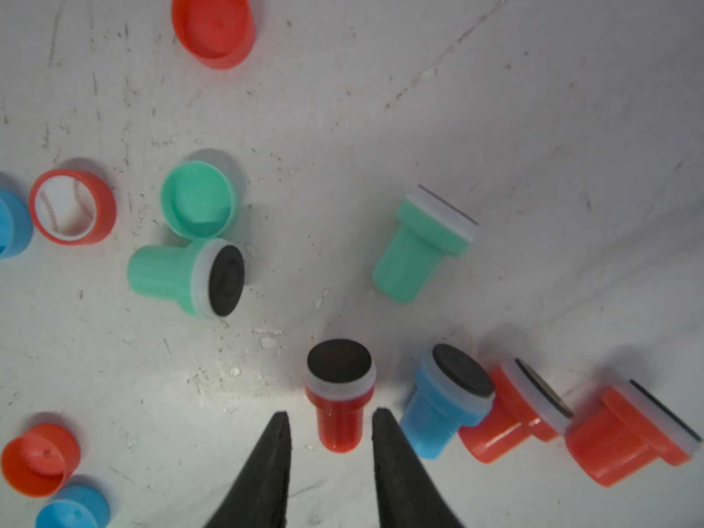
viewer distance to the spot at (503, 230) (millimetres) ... 121
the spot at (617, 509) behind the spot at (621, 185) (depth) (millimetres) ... 23
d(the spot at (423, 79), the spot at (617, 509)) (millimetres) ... 194
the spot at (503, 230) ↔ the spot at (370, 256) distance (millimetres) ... 53
